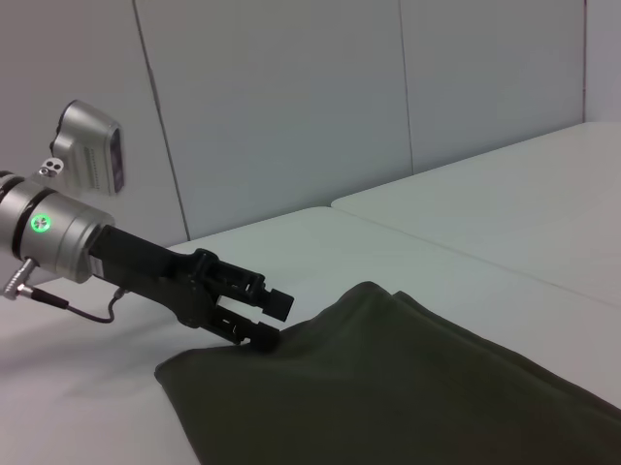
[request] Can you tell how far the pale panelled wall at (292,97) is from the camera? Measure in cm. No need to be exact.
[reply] 83
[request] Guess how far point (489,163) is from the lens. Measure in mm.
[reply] 941
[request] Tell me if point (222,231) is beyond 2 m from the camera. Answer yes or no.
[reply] no
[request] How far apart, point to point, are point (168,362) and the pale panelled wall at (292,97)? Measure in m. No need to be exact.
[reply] 0.47
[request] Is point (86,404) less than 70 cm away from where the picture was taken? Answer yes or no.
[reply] yes
